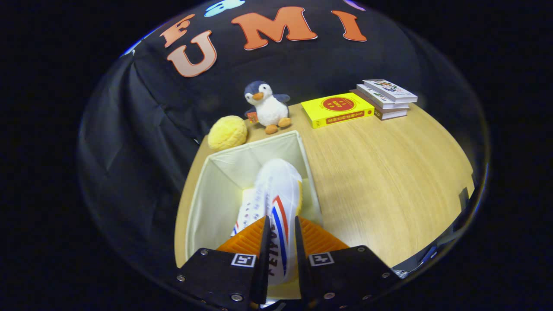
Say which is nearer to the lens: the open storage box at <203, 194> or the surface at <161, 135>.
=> the open storage box at <203, 194>
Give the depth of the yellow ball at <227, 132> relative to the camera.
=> The yellow ball at <227, 132> sits about 46.6 cm away.
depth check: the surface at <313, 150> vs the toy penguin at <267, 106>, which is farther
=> The toy penguin at <267, 106> is more distant.
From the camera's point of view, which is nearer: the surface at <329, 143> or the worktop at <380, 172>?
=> The worktop at <380, 172> is closest.
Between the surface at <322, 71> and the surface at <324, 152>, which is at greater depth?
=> the surface at <322, 71>
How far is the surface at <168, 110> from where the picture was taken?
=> 64.8 cm.
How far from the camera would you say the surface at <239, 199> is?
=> It's 32.6 cm away.
